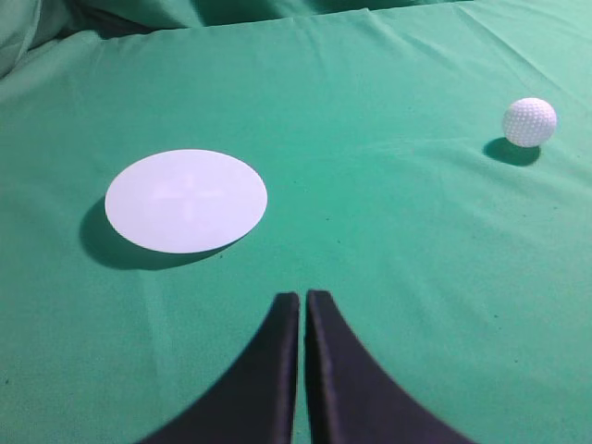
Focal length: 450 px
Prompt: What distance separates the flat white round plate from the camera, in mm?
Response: 339 mm.

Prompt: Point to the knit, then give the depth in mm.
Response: Not in view.

